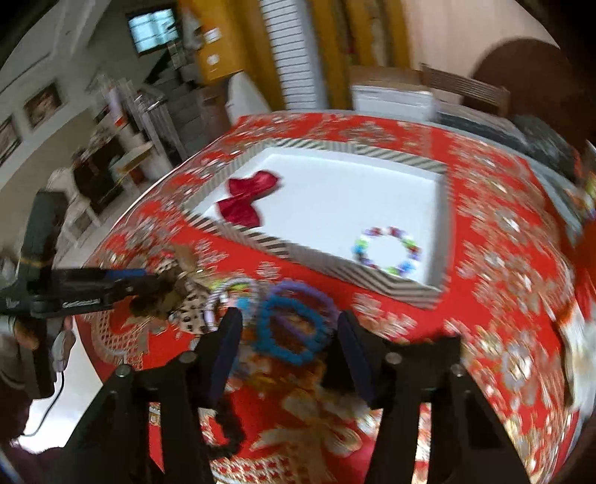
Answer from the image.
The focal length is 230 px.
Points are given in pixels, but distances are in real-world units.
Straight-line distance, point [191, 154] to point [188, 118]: 96 cm.
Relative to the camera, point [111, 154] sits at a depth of 238 cm.
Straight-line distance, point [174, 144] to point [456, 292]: 264 cm.
